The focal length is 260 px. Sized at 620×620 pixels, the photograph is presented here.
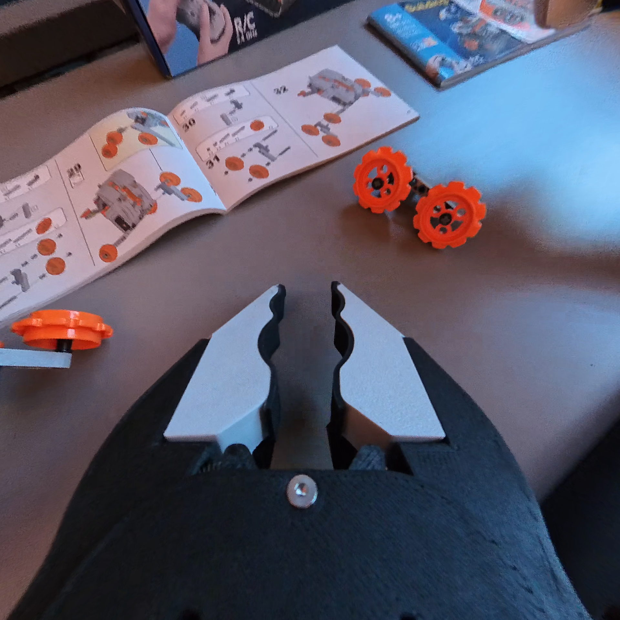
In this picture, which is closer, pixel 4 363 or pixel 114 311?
pixel 4 363

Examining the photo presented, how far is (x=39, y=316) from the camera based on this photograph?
13.2 cm

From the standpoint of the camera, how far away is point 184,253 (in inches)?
7.22

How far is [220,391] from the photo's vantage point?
0.07 metres

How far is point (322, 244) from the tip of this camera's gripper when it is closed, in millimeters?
44

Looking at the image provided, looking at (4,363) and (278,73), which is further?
(278,73)

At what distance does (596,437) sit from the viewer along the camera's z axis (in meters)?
0.14

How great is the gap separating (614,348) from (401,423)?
17.6 centimetres

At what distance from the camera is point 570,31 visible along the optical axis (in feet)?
0.84

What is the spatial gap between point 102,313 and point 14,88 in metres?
0.29

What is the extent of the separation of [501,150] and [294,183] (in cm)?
16.7

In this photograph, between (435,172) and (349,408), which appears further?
(435,172)

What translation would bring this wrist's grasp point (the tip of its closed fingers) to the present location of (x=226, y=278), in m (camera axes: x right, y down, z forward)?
(-0.056, -0.007, 0.023)

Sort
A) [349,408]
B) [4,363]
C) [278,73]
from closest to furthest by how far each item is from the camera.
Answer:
[349,408]
[4,363]
[278,73]

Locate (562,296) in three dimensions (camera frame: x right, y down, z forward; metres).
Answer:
(0.159, -0.009, 0.163)

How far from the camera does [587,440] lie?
0.443ft

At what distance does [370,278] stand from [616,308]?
0.15 metres

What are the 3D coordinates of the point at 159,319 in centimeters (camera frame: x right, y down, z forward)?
(-9.6, 0.6, 16.7)

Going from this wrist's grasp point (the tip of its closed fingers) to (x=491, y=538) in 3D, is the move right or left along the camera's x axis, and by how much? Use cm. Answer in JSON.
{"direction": "right", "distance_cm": 3.1}

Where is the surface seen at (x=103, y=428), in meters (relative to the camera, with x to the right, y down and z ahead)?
(-0.115, 0.066, 0.145)

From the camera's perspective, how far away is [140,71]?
25.7 centimetres

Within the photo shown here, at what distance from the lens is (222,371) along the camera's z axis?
8.1cm

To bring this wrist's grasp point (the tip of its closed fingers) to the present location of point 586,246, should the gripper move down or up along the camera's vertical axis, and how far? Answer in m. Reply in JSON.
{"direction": "up", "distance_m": 0.029}

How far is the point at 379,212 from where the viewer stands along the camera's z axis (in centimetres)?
18.5

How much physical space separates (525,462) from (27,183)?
38.7cm

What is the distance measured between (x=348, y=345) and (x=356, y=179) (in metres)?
0.13

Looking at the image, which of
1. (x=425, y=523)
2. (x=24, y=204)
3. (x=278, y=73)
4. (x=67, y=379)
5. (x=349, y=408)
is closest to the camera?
(x=425, y=523)
